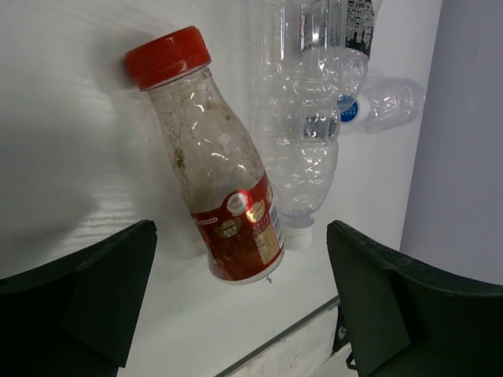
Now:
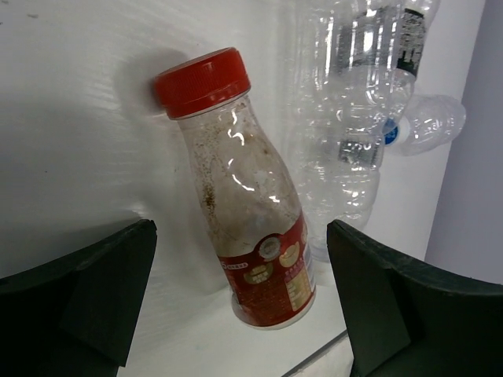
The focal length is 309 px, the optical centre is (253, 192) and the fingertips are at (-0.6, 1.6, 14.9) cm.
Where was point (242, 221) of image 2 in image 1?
[210, 179]
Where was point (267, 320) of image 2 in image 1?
[240, 273]
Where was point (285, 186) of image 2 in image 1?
[248, 148]
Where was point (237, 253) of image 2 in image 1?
[208, 208]
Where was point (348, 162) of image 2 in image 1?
[307, 131]
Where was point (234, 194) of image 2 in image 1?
[201, 155]
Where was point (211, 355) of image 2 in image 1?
[193, 316]
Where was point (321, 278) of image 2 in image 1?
[292, 243]
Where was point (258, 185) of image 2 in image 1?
[222, 147]
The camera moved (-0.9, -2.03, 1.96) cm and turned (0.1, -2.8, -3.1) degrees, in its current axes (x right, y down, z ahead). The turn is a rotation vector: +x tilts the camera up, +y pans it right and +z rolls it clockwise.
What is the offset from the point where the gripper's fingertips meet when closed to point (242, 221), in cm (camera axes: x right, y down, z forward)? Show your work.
In image 1: (210, 179)
Lens distortion: small
With the camera's turn undone = (210, 179) rotated by (-0.1, 2.8, 3.1) degrees = (226, 178)
Shift in y = 178 - 221 = -43 px
Pixels from centre = 178 - 192 = -14 px
Depth = (focal length * move down - pixels from centre * move ahead) / shift = (309 * (-2.03) - (-14) * 1.96) / (-43) = (-627.27 - (-27.44)) / (-43) = -599.83 / (-43) = 13.9 cm
Right of the camera = (x - centre x) * depth / focal length = (242 - 253) * 13.9 / 309 = -0.5 cm
Down from the camera = (y - centre y) * depth / focal length = (221 - 192) * 13.9 / 309 = 1.3 cm
Offset = (right, down, depth) - fingertips = (-0.5, 1.3, 13.9) - (-0.6, 1.6, 14.9) = (0.1, -0.3, -1.0) cm
If I closed now, would that point be between the fingertips? yes
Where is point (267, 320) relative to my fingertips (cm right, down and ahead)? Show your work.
In image 1: (240, 273)
Lens distortion: small
With the camera's turn undone = (240, 273) rotated by (-0.1, 2.8, 3.1) degrees = (251, 273)
Shift in y = 273 - 320 = -47 px
Pixels from centre = 273 - 192 = 81 px
Depth = (focal length * move down - pixels from centre * move ahead) / shift = (309 * (-2.03) - 81 * 1.96) / (-47) = (-627.27 - 158.76) / (-47) = -786.03 / (-47) = 16.7 cm
Right of the camera = (x - centre x) * depth / focal length = (267 - 253) * 16.7 / 309 = 0.8 cm
Down from the camera = (y - centre y) * depth / focal length = (320 - 192) * 16.7 / 309 = 6.9 cm
Offset = (right, down, depth) - fingertips = (0.8, 6.9, 16.7) - (-0.6, 1.6, 14.9) = (1.4, 5.3, 1.8) cm
If I closed now, would that point be between the fingertips? no
